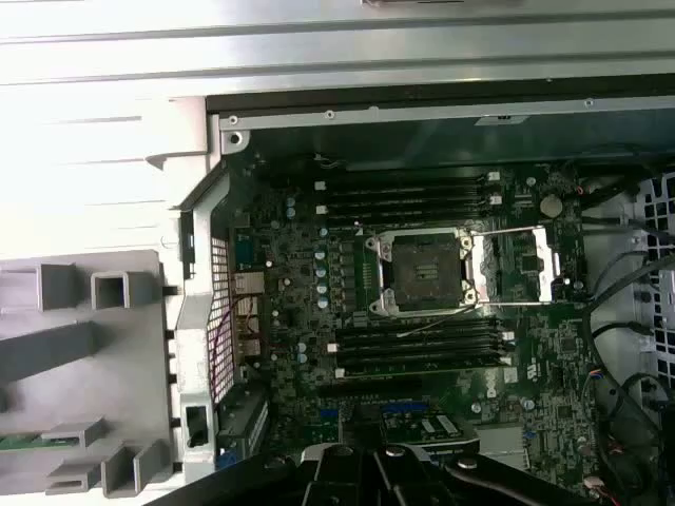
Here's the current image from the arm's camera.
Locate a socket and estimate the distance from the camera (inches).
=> (422,271), 14.2 in
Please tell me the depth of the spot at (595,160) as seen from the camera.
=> ~14.7 in
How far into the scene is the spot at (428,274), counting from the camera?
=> ~14.3 in
